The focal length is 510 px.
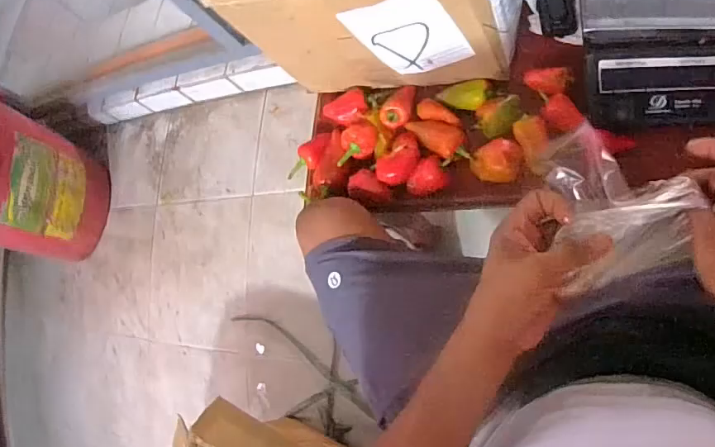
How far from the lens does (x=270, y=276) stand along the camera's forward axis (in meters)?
1.311

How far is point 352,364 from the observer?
1.878 ft

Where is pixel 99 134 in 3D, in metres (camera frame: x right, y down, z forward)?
(-1.121, -0.328, 1.933)

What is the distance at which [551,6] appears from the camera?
621 mm

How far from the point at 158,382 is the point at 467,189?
1259 millimetres

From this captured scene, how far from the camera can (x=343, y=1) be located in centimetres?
47.7

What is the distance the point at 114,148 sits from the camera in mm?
1817

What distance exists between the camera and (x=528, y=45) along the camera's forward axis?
641 millimetres

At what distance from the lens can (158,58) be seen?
145.4cm

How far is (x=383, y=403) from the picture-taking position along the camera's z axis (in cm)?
53.5

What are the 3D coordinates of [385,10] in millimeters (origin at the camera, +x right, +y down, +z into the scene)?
(20, -218, 496)

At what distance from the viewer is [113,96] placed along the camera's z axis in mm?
1681

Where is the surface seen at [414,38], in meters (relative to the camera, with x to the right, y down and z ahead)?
(0.057, -0.208, 0.548)
